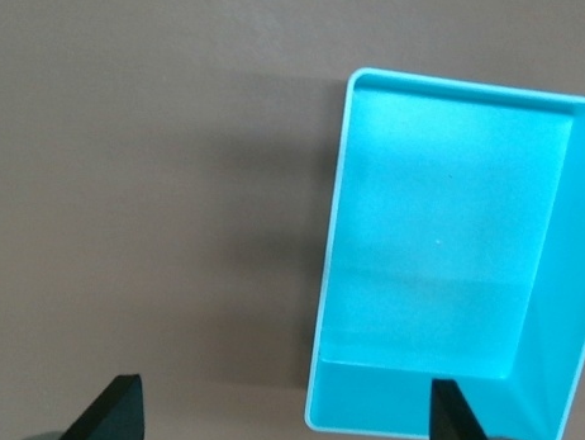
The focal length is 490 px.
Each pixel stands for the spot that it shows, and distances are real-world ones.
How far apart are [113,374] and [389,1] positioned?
19.07 inches

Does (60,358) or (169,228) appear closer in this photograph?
(169,228)

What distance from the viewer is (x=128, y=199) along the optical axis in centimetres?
50.2

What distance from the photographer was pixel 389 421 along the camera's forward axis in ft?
1.513

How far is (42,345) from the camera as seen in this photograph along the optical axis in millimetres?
552

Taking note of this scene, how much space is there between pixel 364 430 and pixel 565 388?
18.9cm

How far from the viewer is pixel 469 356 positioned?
0.534 metres

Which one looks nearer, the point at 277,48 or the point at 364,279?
the point at 277,48

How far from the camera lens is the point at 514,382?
52.4 centimetres

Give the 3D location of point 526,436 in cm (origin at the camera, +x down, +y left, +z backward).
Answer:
(20.8, -22.4, -45.7)

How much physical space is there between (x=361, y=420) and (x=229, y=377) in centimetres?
16.4

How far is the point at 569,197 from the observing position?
457 millimetres

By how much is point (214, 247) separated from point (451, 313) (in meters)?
0.262

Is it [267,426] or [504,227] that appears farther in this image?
[267,426]

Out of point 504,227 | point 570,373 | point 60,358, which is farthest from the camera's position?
point 60,358

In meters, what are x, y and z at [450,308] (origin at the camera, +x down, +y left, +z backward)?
(0.095, -0.170, -0.519)

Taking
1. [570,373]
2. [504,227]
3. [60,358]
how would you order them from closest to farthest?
[570,373], [504,227], [60,358]

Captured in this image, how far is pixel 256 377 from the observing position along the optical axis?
21.74 inches

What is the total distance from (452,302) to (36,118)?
45.9cm

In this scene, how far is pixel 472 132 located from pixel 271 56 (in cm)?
20.7

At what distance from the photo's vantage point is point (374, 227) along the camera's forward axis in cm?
49.9

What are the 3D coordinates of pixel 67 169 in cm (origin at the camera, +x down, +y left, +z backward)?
(-5.0, 22.2, -49.6)

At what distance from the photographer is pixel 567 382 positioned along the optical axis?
1.413ft
